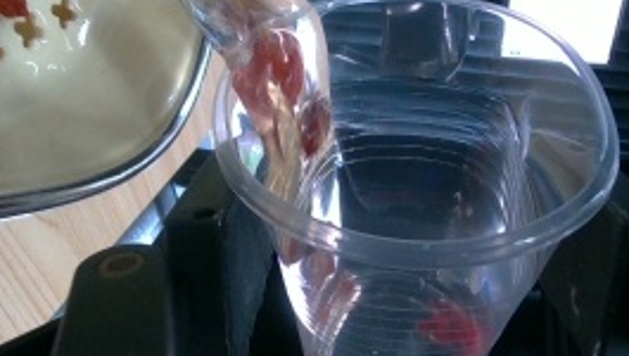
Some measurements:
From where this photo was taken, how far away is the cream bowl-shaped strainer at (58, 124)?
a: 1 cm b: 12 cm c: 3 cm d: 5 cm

b: 12 cm

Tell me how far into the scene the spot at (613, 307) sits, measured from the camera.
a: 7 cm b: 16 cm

a: 7 cm

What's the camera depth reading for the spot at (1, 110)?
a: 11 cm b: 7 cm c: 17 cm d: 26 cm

a: 11 cm

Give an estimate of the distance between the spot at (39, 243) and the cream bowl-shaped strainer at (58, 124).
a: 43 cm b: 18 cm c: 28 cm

b: 18 cm

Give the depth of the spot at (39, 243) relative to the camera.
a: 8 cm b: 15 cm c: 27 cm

c: 27 cm

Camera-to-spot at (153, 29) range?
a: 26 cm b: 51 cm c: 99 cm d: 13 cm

d: 13 cm

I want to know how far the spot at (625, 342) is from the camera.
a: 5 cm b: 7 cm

b: 7 cm

